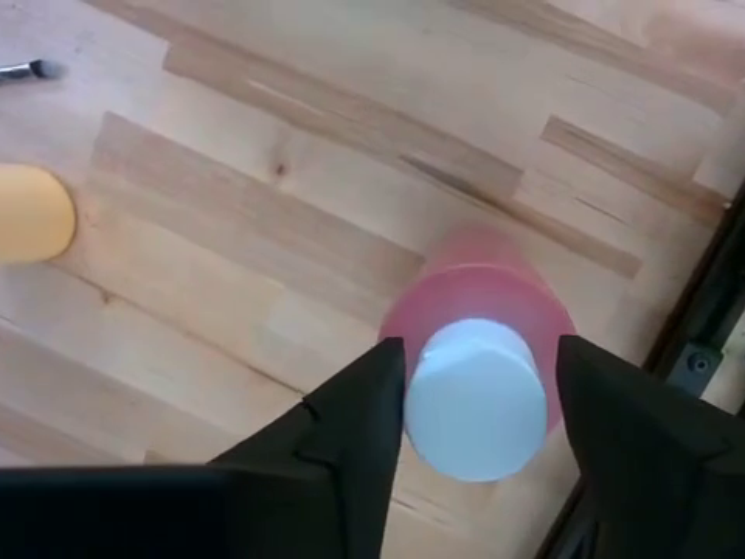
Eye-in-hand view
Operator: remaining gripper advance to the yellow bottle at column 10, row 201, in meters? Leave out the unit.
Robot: 0.127
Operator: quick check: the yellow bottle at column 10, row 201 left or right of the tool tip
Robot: left
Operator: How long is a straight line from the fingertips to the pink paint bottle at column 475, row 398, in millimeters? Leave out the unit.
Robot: 17
